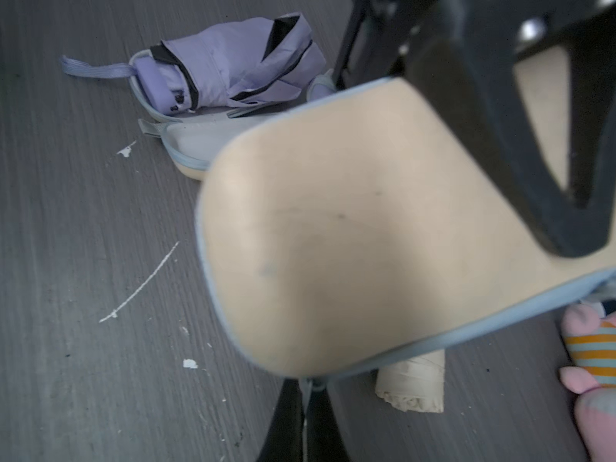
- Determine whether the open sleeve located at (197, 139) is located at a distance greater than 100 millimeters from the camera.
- yes
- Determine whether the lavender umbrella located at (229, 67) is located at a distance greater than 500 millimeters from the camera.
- no
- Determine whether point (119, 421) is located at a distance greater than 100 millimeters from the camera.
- yes
